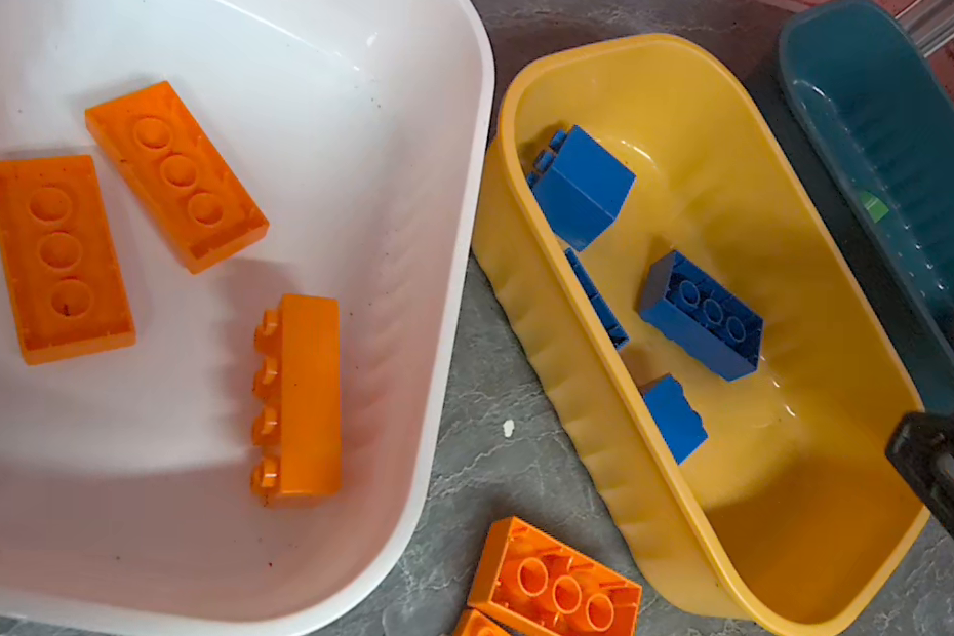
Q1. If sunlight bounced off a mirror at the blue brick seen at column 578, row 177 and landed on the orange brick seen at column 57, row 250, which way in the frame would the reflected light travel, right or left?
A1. Left.

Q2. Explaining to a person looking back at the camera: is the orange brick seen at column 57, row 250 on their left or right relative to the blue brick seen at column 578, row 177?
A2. Right.

